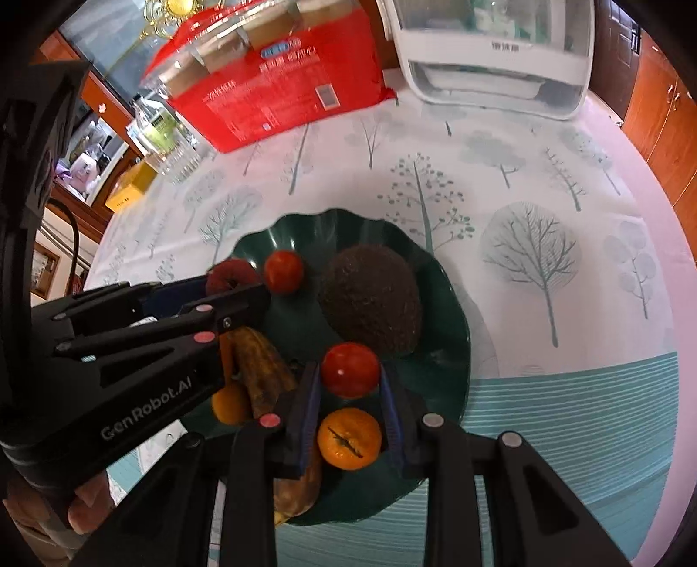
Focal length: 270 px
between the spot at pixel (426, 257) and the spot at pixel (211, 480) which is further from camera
The spot at pixel (426, 257).
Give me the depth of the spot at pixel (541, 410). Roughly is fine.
14 cm.
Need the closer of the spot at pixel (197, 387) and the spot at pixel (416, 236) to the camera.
The spot at pixel (197, 387).
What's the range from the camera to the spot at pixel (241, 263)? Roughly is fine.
14 cm.
